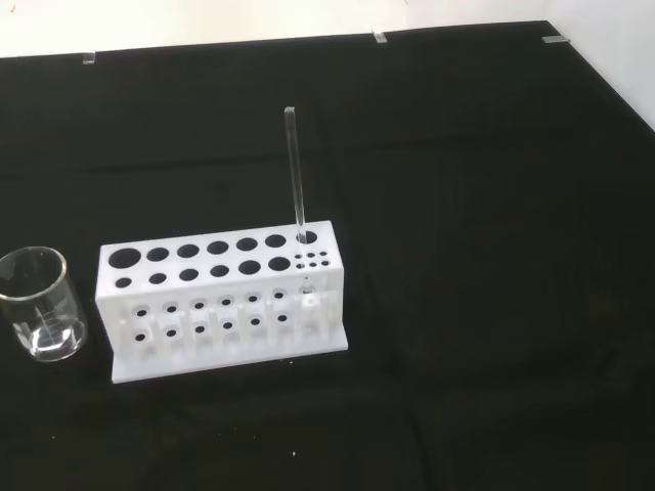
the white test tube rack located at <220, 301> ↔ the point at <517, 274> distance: 0.339m
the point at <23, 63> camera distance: 1.050m
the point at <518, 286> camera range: 0.702m
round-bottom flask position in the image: not in the image
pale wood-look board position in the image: not in the image
